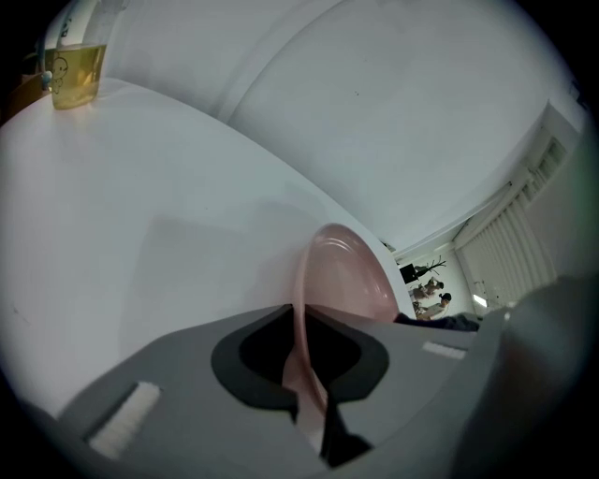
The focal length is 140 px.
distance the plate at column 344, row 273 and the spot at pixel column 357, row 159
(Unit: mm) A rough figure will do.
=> The distance is about 335 mm.
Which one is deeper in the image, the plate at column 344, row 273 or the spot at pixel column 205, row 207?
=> The plate at column 344, row 273 is deeper.
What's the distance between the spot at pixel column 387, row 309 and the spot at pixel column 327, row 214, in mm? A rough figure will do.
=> About 210 mm, straight-line.
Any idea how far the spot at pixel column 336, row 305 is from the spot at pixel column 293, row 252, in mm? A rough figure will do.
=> It's about 82 mm.
